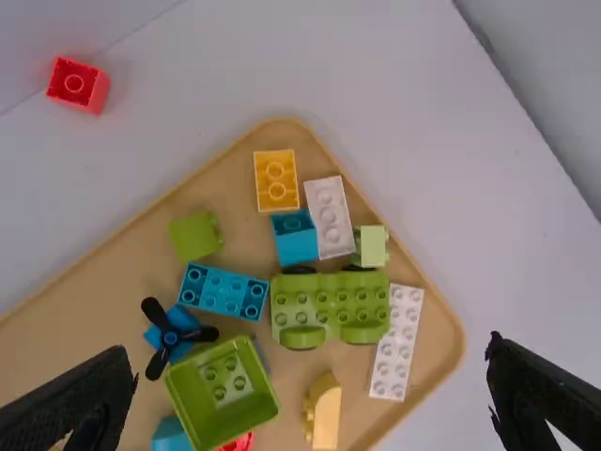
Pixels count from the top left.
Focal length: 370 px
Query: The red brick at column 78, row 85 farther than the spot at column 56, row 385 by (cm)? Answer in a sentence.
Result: The additional distance from the camera to the red brick at column 78, row 85, beyond the spot at column 56, row 385, is 21.0 cm.
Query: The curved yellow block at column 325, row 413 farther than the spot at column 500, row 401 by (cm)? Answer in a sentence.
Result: The additional distance from the camera to the curved yellow block at column 325, row 413, beyond the spot at column 500, row 401, is 19.0 cm.
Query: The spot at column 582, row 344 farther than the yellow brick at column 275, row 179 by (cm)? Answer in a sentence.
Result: The additional distance from the camera to the spot at column 582, row 344, beyond the yellow brick at column 275, row 179, is 6.0 cm.
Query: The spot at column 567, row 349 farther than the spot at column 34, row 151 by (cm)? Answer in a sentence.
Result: The additional distance from the camera to the spot at column 567, row 349, beyond the spot at column 34, row 151, is 5.9 cm.
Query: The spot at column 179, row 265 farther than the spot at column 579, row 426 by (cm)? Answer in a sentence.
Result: The additional distance from the camera to the spot at column 179, row 265, beyond the spot at column 579, row 426, is 23.3 cm.
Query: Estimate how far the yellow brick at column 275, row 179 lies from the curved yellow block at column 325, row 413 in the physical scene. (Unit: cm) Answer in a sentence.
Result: The distance of the curved yellow block at column 325, row 413 from the yellow brick at column 275, row 179 is about 18.5 cm.
